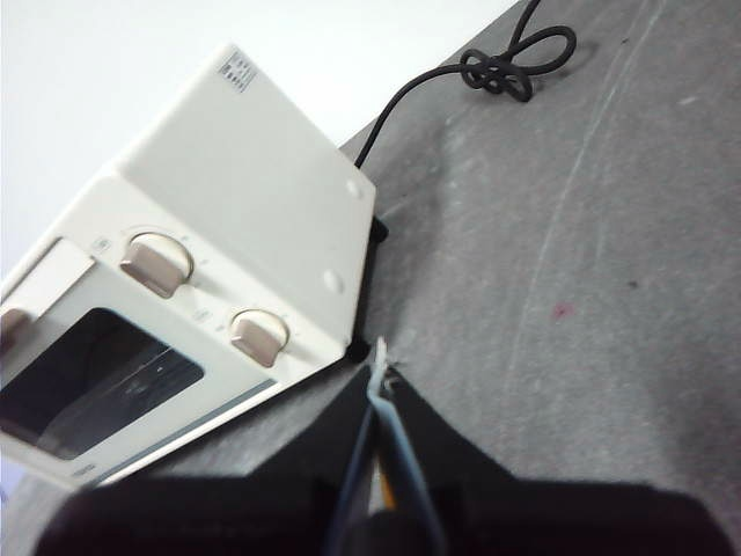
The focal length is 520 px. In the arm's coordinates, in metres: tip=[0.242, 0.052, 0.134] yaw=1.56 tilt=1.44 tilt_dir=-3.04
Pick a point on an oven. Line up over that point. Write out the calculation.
Oven: pixel (255, 162)
Spot straight below the gripper: below the picture
Gap right in the picture ≈ -0.083 m
Gap up in the picture ≈ 0.240 m
Picture right, in the arm's axes = (cos(yaw), sin(yaw)) = (cos(1.56), sin(1.56)) = (0.011, 1.000)
Picture up, in the arm's axes = (-sin(yaw), cos(yaw)) = (-1.000, 0.011)
Move = gap right × picture right + gap up × picture up = -0.083 × (0.011, 1.000) + 0.240 × (-1.000, 0.011) = (-0.241, -0.080) m
New position = tip + move = (0.242, 0.052) + (-0.241, -0.080) = (0.001, -0.028) m
Length of the move = √((-0.241)² + (-0.080)²) = 0.254 m
Lined up already (within 0.02 m)? 0.254 ≥ 0.02, so no
